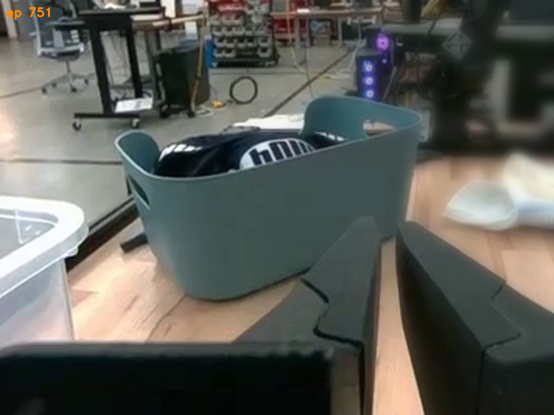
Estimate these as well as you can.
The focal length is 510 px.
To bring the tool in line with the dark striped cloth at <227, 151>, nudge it left.
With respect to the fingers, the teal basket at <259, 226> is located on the left.
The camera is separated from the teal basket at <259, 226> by 14 in.
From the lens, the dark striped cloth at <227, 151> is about 17 in away.
